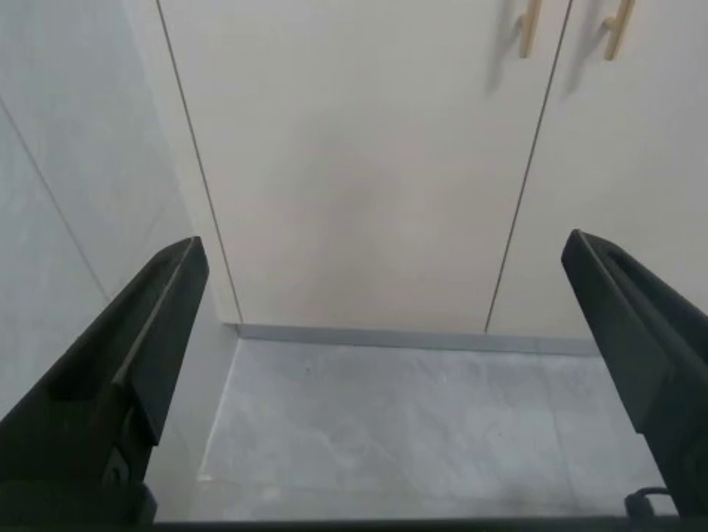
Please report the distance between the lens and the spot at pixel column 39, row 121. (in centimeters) roughly 35.8 centimeters
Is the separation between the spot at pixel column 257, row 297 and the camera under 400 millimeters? no
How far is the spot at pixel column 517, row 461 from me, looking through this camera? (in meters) roughly 0.706 meters
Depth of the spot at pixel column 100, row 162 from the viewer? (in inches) roughly 16.9 inches
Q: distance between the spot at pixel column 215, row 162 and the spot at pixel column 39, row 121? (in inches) roughly 8.3 inches
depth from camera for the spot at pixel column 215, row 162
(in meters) roughly 0.553 meters
